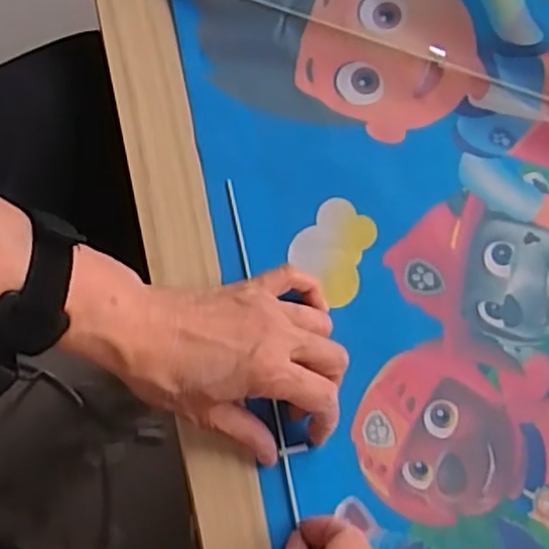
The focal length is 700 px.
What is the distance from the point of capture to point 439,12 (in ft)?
1.547

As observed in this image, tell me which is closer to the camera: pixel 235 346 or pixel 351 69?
pixel 235 346

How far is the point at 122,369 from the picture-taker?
0.357 meters

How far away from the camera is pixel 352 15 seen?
0.478m

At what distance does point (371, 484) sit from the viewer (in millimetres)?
423

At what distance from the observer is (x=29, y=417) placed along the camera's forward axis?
0.930 m

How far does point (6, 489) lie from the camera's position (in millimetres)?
913

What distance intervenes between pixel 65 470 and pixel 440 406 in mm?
631

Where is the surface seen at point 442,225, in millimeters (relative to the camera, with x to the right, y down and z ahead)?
(110, -33, 454)

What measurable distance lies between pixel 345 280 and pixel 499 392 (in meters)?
0.115

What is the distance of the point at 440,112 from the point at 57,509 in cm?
70.7

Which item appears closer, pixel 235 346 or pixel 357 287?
pixel 235 346

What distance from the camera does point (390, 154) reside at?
46.6cm

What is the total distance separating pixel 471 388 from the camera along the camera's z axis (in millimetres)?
436

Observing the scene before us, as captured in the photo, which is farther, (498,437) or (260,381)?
(498,437)

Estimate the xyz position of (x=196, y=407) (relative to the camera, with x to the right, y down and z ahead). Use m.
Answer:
(-0.041, 0.069, 0.376)

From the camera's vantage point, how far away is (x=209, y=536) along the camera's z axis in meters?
0.414

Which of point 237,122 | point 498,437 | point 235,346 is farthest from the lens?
point 237,122

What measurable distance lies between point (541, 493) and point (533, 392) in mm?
57

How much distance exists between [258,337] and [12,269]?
13.5cm

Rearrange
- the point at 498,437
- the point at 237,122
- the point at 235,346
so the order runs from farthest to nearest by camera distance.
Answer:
the point at 237,122, the point at 498,437, the point at 235,346

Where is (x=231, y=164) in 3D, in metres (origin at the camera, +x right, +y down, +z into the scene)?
(-0.029, -0.075, 0.464)

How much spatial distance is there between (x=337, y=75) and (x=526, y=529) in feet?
1.010
